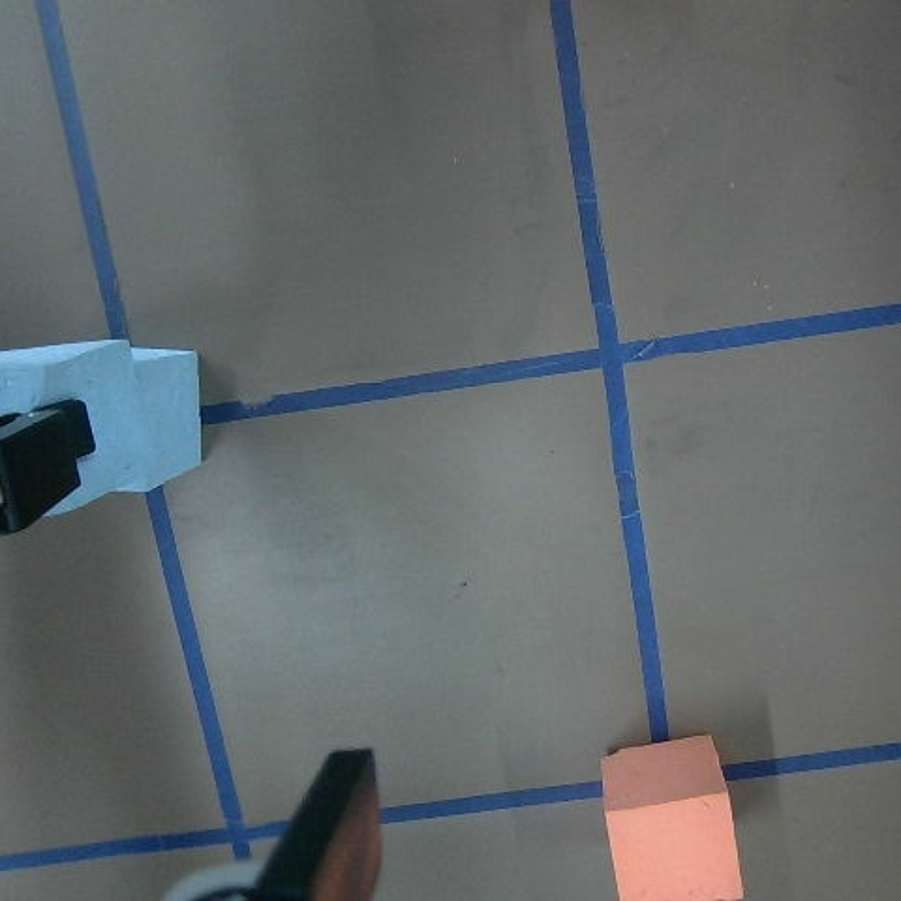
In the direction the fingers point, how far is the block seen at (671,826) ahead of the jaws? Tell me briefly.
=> Around 0.248 metres forward.
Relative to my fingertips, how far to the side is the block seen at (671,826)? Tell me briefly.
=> Around 0.035 metres to the right.
